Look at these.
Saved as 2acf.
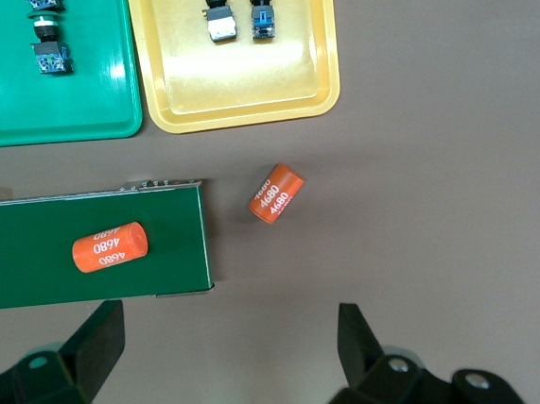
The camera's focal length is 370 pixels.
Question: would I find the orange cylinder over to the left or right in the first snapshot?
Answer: left

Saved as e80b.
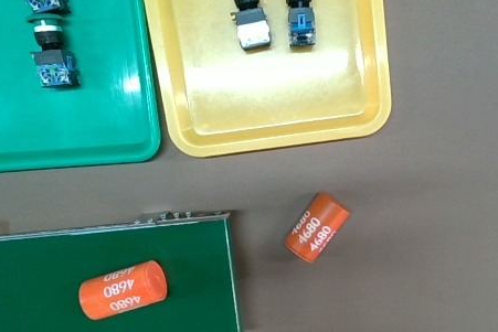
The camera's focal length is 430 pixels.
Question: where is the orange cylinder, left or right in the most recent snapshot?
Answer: left

